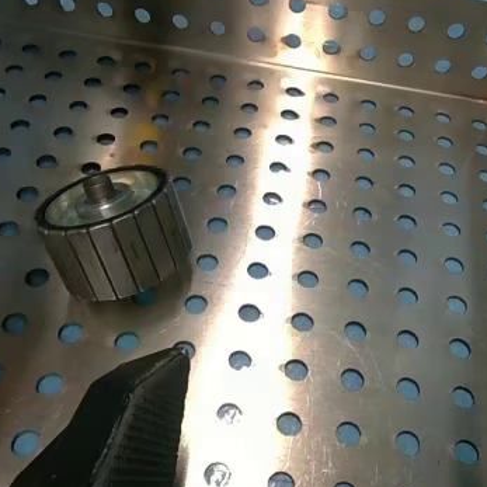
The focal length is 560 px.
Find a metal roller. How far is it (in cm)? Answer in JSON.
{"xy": [112, 228], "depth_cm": 12.7}
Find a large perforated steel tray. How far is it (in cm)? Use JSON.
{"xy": [371, 143], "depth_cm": 19.7}
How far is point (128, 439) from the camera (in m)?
0.07
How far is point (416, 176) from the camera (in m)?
0.19
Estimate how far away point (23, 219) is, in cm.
16.0
